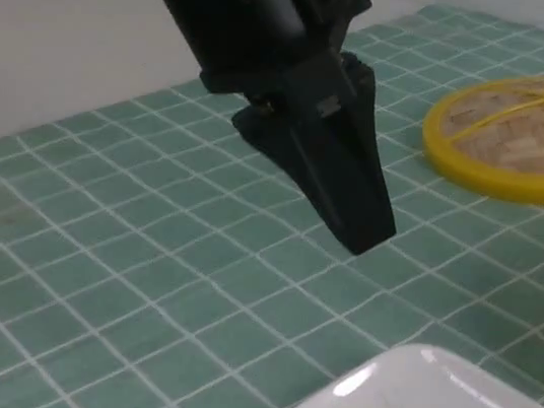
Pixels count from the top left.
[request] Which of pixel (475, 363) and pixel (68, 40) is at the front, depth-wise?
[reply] pixel (475, 363)
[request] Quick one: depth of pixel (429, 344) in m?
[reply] 0.527
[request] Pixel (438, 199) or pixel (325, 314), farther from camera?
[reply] pixel (438, 199)
